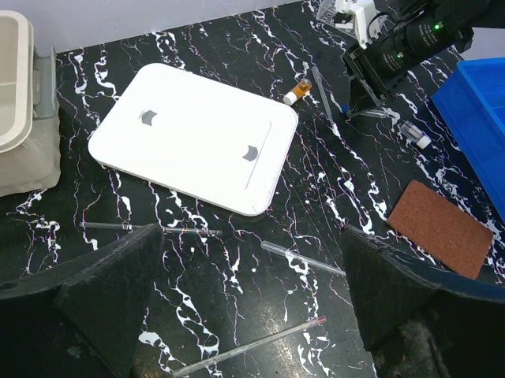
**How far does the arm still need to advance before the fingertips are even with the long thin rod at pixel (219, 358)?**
0.005 m.

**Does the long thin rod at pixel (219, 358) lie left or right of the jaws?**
Left.

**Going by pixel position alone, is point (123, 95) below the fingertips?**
No.

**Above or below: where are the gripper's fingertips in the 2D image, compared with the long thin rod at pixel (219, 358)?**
Above.

